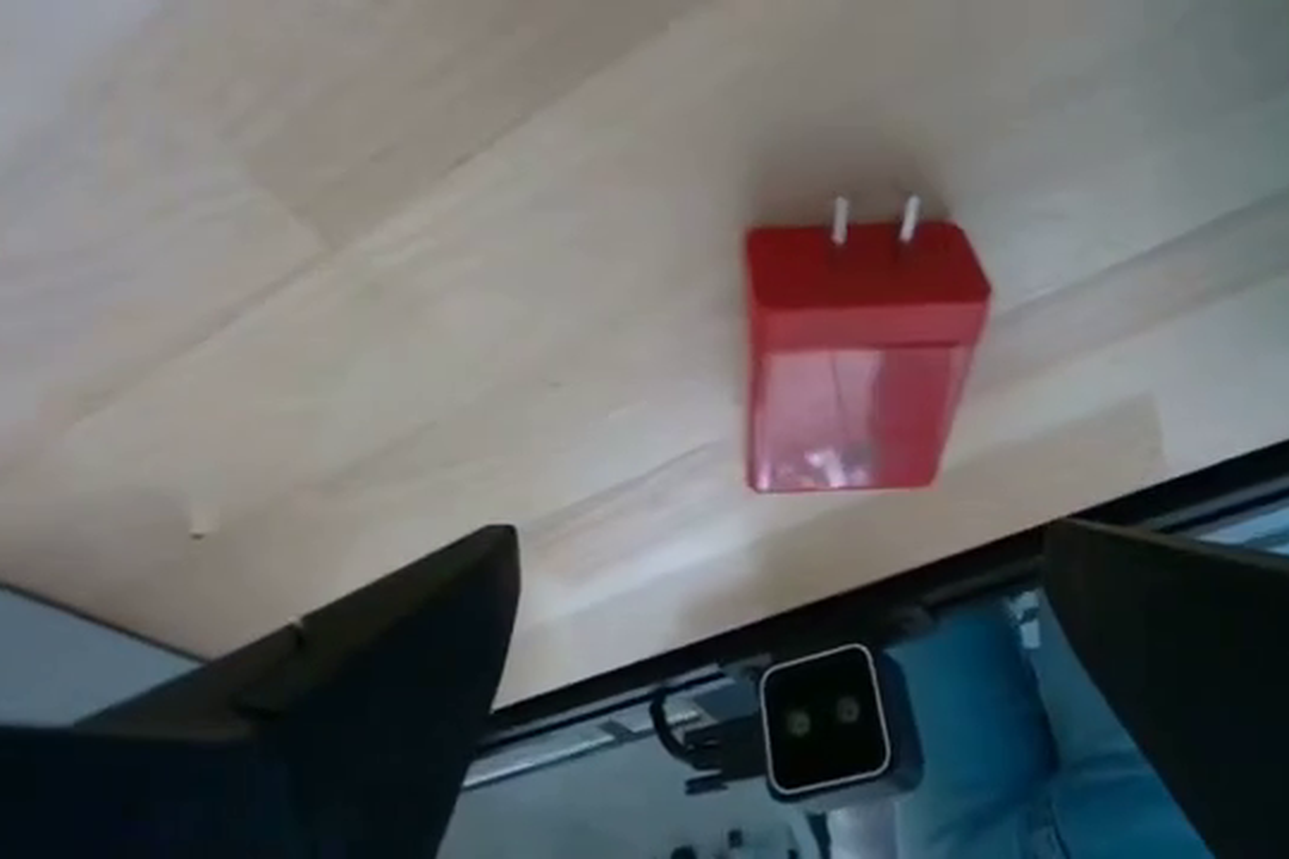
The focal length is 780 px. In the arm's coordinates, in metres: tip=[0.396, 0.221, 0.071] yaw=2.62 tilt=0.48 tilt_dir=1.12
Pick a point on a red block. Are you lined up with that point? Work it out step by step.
Red block: at (870, 306)
Going straight down, the gripper lands at: (768, 312)
Error right in the picture ≈ 0.018 m
Error up in the picture ≈ 0.002 m
Picture right, in the arm's axes = (cos(yaw), sin(yaw)) = (cos(2.62), sin(2.62)) = (-0.867, 0.498)
Picture up, in the arm's axes = (-sin(yaw), cos(yaw)) = (-0.498, -0.867)
Move = error right × picture right + error up × picture up = 0.018 × (-0.867, 0.498) + 0.002 × (-0.498, -0.867) = (-0.017, 0.007) m
Target = tip + move = (0.396, 0.221) + (-0.017, 0.007) = (0.379, 0.228) m
Length of the move = √((-0.017)² + 0.007²) = 0.018 m
Lined up (within 0.02 m)? 0.018 < 0.02, so yes
